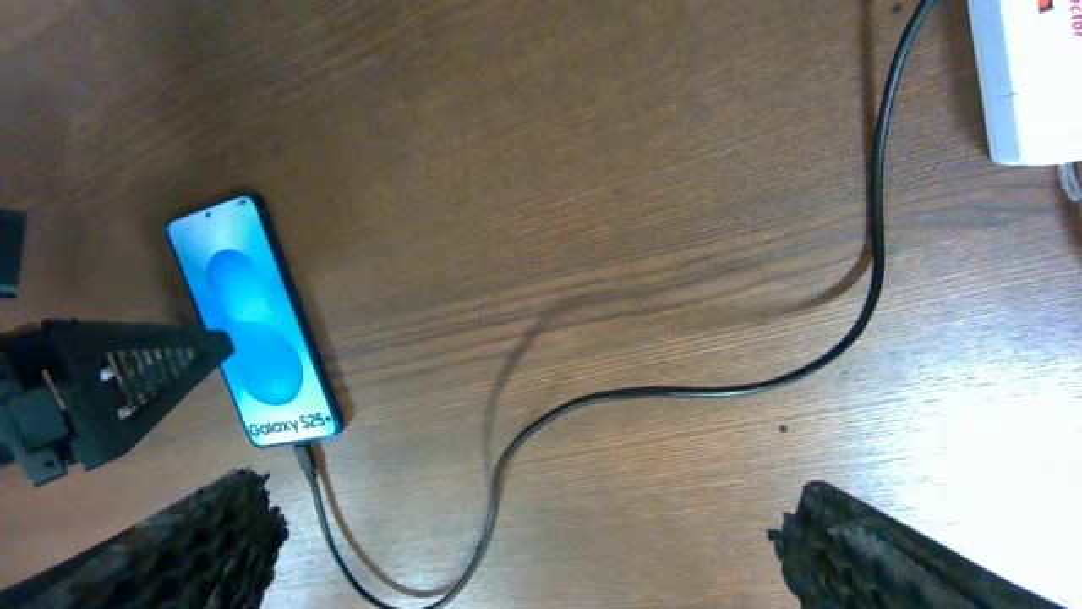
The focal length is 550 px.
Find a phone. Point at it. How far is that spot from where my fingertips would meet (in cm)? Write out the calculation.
Where the fingertips would meet: at (534, 504), depth ~ 9.5 cm
Phone: at (224, 239), depth ~ 33.3 cm
Ahead = object depth - fingertip depth = 33.3 - 9.5 = 23.8 cm
Right of the fingertips ~ -19.0 cm
Down from the fingertips ~ -7.3 cm
Distance = sqrt(ahead**2 + right**2 + down**2) = sqrt(23.8**2 + (-19.0)**2 + (-7.3)**2) = 31.3 cm
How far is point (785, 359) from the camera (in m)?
0.277
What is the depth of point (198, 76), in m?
0.321
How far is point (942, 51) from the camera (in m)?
0.231
